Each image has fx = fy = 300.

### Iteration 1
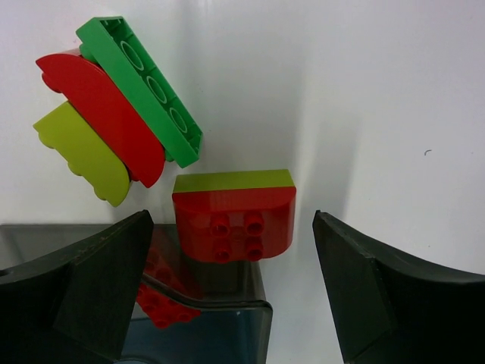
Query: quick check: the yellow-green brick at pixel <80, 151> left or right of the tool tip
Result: left
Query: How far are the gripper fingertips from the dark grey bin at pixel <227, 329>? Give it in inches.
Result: 4.0

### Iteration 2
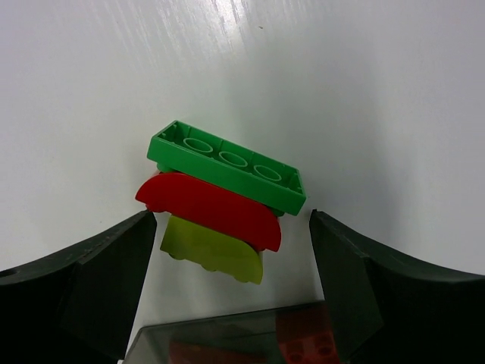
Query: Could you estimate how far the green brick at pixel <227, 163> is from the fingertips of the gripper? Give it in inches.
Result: 1.6
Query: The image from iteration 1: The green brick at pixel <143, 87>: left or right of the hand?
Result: left
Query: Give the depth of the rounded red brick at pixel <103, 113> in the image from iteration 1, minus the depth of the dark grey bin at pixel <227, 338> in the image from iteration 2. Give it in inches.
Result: -2.6
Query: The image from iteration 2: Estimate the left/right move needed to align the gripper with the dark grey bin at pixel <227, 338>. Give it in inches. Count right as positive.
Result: -0.2
